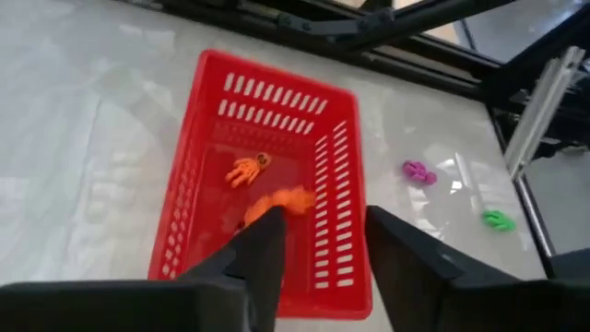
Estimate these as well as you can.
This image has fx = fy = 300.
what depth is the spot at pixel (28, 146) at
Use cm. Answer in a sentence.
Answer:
Along the camera's viewing axis, the spot at pixel (28, 146) is 17.8cm out.
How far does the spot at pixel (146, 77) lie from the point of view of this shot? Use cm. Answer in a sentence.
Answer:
The spot at pixel (146, 77) sits 22.5cm from the camera.
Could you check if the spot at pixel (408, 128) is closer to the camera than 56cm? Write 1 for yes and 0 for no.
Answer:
1
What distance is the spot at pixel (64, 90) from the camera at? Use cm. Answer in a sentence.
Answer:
Seen from the camera, the spot at pixel (64, 90) lies at a depth of 19.8cm.
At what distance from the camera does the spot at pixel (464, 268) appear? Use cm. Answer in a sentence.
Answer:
The spot at pixel (464, 268) appears at a camera distance of 6.2cm.
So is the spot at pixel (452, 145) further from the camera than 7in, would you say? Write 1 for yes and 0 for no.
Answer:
1
